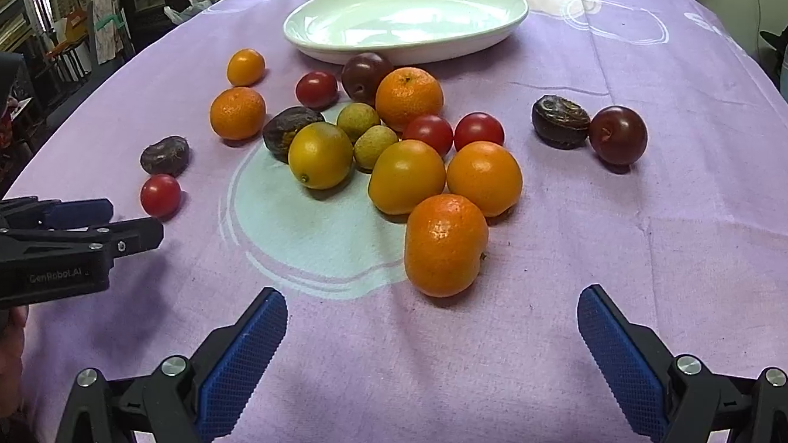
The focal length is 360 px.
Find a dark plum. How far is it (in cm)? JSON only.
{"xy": [364, 76], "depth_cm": 24.5}
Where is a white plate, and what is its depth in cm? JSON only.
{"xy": [406, 24], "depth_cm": 36.6}
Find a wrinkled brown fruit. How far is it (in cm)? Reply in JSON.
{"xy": [560, 122], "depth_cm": 21.7}
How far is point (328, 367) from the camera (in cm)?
13.4
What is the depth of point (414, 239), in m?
0.143
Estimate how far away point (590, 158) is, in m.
0.221
